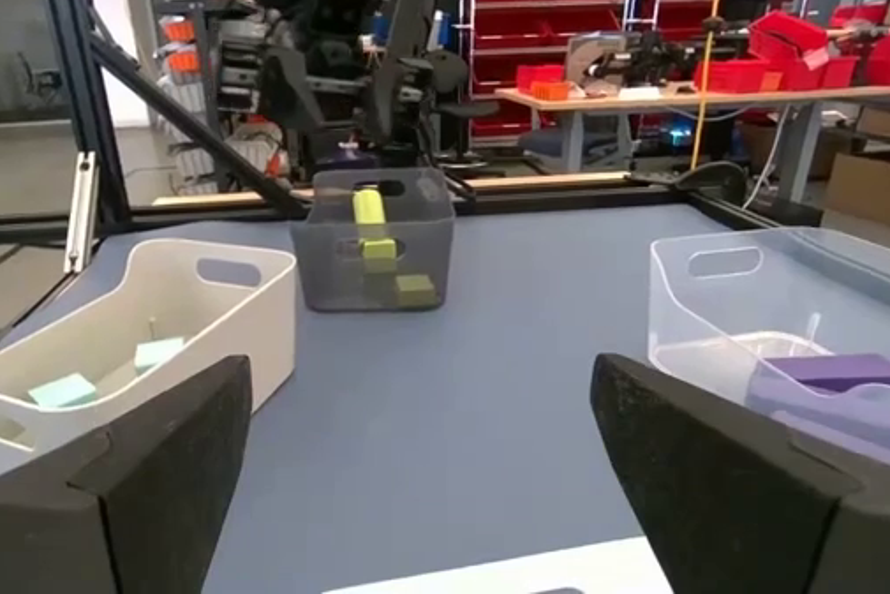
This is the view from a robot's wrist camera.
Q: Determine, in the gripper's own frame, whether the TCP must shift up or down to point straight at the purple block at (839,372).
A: Down.
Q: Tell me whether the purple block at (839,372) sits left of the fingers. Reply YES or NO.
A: NO.
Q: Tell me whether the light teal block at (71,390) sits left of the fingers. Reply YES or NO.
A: YES.
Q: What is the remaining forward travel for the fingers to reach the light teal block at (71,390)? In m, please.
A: 0.203 m.
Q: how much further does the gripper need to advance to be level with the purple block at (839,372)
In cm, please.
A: 20.3 cm.
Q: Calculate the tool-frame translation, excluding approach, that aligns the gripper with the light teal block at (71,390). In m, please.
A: Left by 0.190 m / down by 0.129 m.
